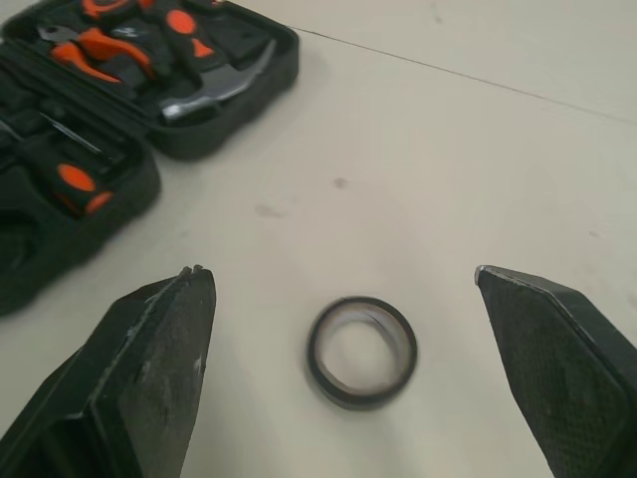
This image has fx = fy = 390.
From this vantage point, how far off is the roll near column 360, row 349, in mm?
~182 mm
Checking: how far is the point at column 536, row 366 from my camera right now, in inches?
~2.9 in
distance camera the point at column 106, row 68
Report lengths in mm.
~300 mm
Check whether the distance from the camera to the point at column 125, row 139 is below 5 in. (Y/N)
N
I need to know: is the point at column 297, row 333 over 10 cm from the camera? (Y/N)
Y
